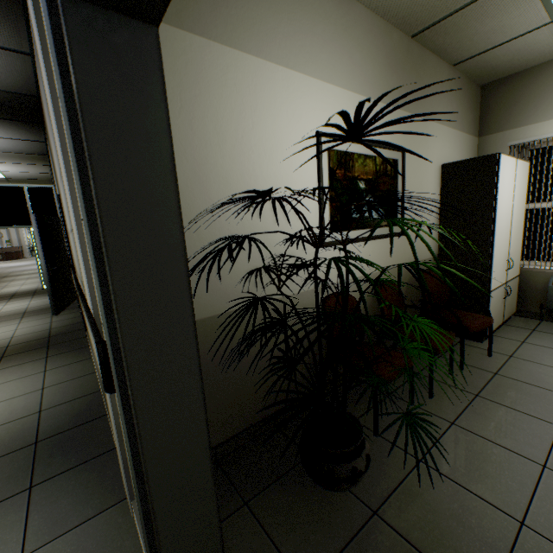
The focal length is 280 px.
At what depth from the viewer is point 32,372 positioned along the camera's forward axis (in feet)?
10.9

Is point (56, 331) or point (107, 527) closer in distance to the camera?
point (107, 527)

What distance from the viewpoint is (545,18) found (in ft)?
8.59

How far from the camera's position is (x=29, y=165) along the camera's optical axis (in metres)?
6.43

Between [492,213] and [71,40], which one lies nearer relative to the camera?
[71,40]

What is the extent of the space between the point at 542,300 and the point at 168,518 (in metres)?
4.98

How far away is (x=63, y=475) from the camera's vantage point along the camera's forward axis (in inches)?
72.6

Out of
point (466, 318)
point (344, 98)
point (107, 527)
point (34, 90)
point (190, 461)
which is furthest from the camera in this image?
point (34, 90)

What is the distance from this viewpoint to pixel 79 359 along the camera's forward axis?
3613 millimetres

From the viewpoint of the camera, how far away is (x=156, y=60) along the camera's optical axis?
718 millimetres

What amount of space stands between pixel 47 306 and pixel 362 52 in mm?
8018

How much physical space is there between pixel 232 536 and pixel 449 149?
14.4 ft

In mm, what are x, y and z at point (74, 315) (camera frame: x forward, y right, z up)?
(5660, -4130, -805)

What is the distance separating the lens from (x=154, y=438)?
82 cm

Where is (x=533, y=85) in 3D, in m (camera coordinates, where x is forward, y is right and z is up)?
(3.54, 3.29, 2.44)

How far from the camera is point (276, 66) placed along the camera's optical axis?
1864 mm

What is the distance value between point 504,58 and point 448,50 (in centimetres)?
83

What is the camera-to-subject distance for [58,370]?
11.0 feet

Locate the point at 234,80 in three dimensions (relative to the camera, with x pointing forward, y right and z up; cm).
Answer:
(169, -26, 120)

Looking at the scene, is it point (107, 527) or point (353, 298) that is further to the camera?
point (353, 298)

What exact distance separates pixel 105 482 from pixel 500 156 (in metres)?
4.43

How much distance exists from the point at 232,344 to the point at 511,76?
4979 millimetres

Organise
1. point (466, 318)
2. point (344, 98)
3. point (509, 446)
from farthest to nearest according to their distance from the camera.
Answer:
point (466, 318)
point (344, 98)
point (509, 446)
